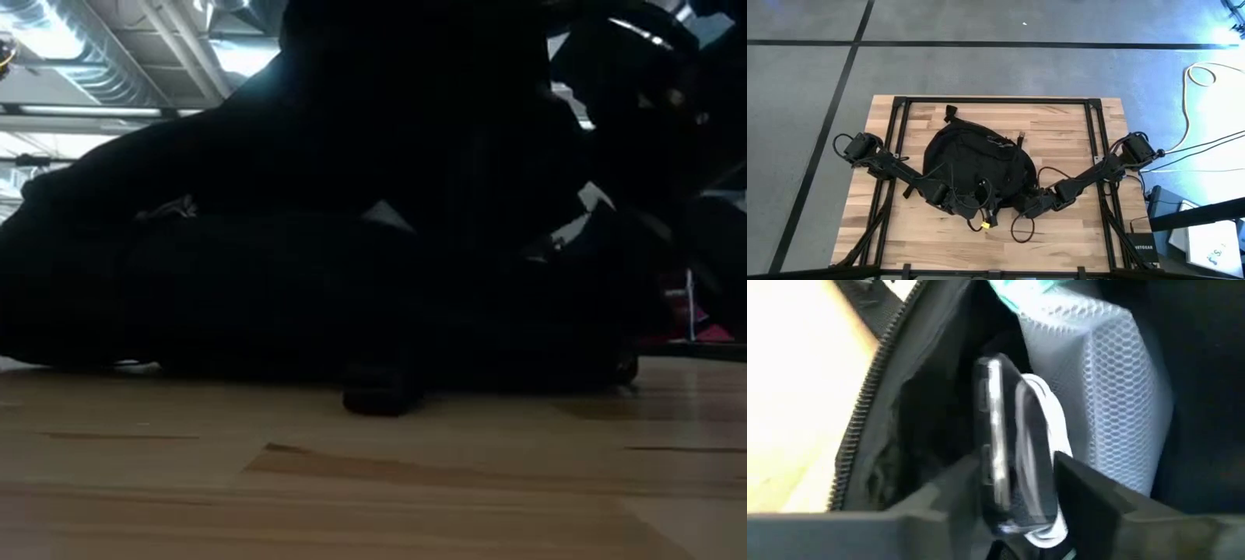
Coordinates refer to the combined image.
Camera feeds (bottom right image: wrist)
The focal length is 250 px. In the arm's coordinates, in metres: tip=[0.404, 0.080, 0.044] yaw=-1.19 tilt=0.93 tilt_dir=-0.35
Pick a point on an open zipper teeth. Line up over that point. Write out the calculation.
Open zipper teeth: pixel (864, 413)
Spot straight below the gripper: (1019, 462)
Offset right in the picture: about -0.059 m
Offset up in the picture: about 0.014 m
Picture right, in the arm's axes = (cos(yaw), sin(yaw)) = (cos(-1.19), sin(-1.19)) = (0.372, -0.928)
Picture up, in the arm's axes = (-sin(yaw), cos(yaw)) = (0.928, 0.372)
Move = offset right * picture right + offset up * picture up = -0.059 * (0.372, -0.928) + 0.014 * (0.928, 0.372) = (-0.009, 0.060) m
Target = tip + move = (0.404, 0.080) + (-0.009, 0.060) = (0.395, 0.140) m
Length of the move = sqrt((-0.009)^2 + 0.060^2) = 0.061 m
Lined up already (within 0.02 m)? 0.061 >= 0.02, so no
